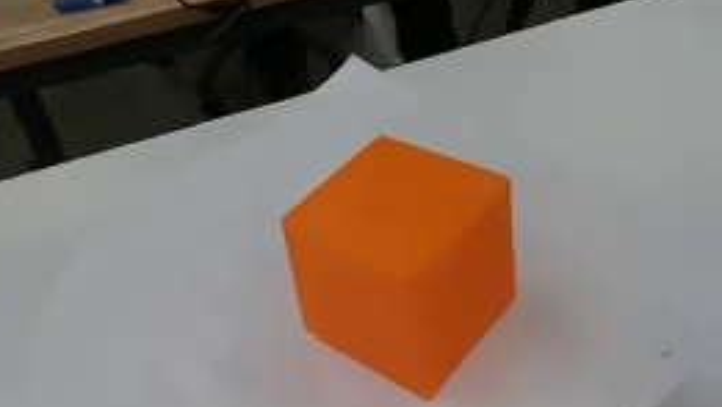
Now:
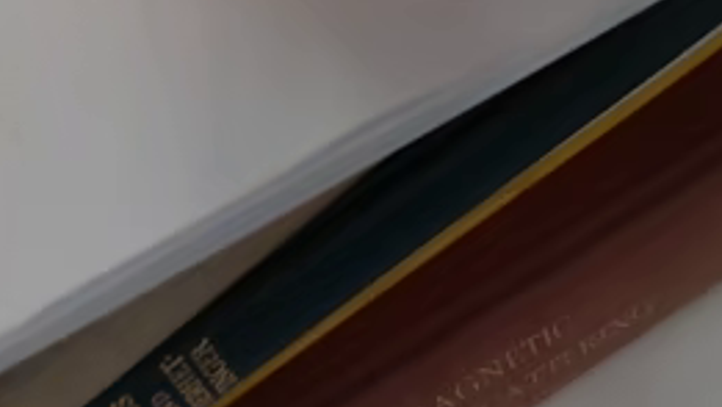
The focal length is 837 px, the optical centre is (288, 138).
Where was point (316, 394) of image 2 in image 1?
out of view
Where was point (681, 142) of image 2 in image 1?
out of view
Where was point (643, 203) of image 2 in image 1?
out of view
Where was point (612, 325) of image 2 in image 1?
out of view
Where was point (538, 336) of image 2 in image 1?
out of view
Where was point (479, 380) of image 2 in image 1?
out of view
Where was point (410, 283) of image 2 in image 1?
out of view
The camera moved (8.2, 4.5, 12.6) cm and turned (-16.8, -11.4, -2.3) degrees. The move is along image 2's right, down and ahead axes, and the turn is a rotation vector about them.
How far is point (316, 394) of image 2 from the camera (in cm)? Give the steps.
Match in image 1: out of view, so can't triangulate
Estimated depth: about 16.2 cm
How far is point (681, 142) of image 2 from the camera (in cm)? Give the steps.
Match in image 1: out of view, so can't triangulate
Estimated depth: about 17.4 cm
